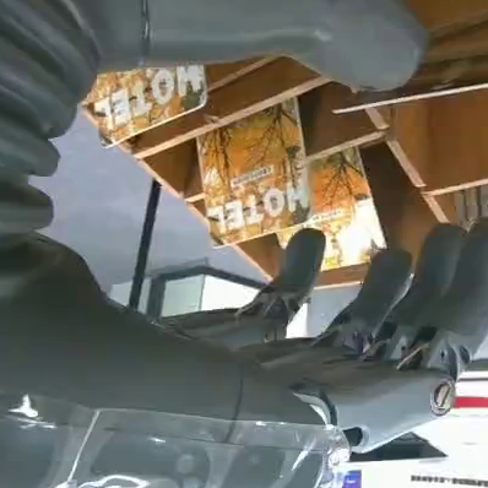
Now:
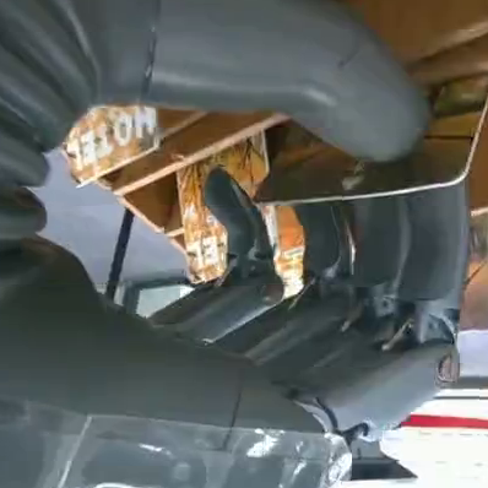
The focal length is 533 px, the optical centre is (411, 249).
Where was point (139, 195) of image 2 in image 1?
[159, 159]
